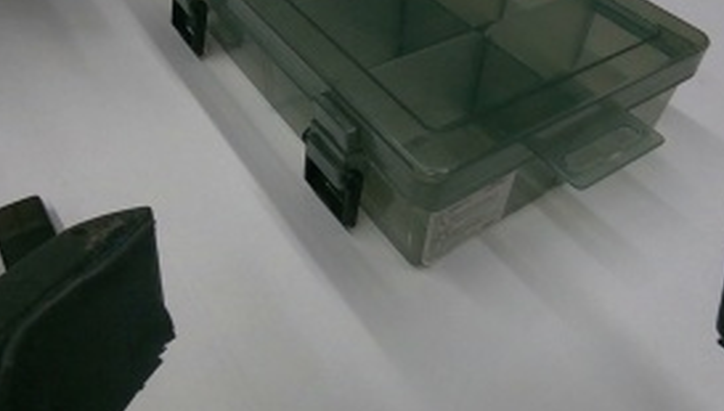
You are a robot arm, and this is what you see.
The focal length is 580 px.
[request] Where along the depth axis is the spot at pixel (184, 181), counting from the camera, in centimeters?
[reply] around 21.0 centimeters
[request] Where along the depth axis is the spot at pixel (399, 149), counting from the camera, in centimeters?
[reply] around 15.9 centimeters
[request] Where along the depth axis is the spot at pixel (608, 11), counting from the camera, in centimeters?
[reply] around 22.8 centimeters
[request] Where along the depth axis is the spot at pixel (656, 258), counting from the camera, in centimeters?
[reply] around 19.2 centimeters
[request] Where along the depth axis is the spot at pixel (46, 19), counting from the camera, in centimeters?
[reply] around 27.6 centimeters
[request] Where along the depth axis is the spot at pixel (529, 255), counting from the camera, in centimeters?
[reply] around 19.2 centimeters
